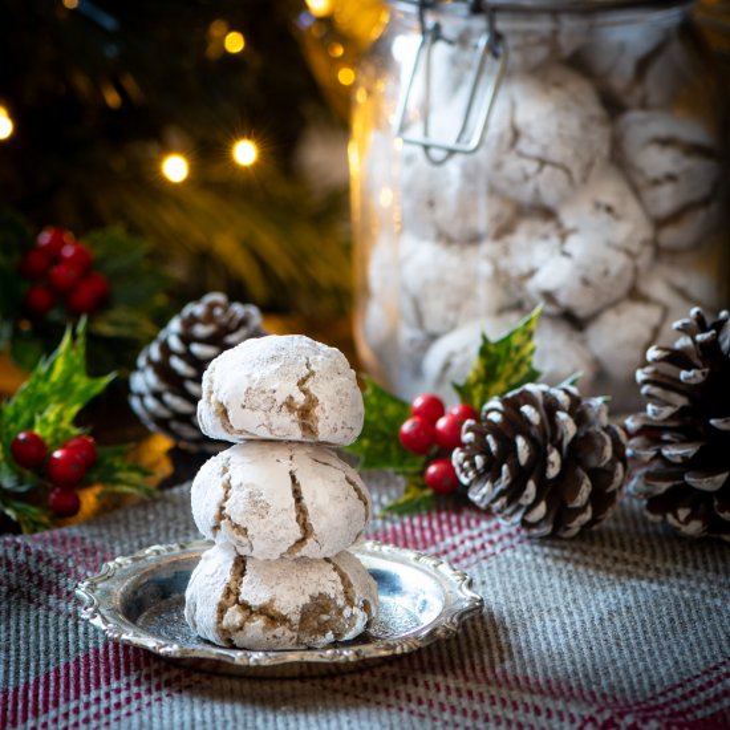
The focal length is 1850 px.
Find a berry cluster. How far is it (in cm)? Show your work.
Pixel: (436, 437)
Edges: (432, 393), (441, 493)
Apparent size = √((441 - 432)² + (493 - 393)²) = 100 px
Real size ≈ 3.1 cm
Depth = focal length × real size / apparent size = 1850 × 3.1 / 100 = 57.4 cm
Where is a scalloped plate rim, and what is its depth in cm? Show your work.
Pixel: (299, 656)
Edges: (84, 612), (482, 608)
Apparent size = √((482 - 84)² + (612 - 608)²) = 398 px
Real size ≈ 9.6 cm
Depth = focal length × real size / apparent size = 1850 × 9.6 / 398 = 44.6 cm
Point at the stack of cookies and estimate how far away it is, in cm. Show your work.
Pixel: (280, 501)
Edges: (280, 336), (280, 647)
Apparent size = 647 - 336 = 311 px
Real size ≈ 7.6 cm
Depth = focal length × real size / apparent size = 1850 × 7.6 / 311 = 45.2 cm
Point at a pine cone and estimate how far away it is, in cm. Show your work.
Pixel: (543, 459)
Edges: (463, 443), (623, 475)
Apparent size = √((623 - 463)² + (475 - 443)²) = 163 px
Real size ≈ 4.7 cm
Depth = focal length × real size / apparent size = 1850 × 4.7 / 163 = 53.3 cm
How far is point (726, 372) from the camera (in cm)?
53.8
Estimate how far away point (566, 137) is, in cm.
61.1
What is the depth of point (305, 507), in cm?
44.8
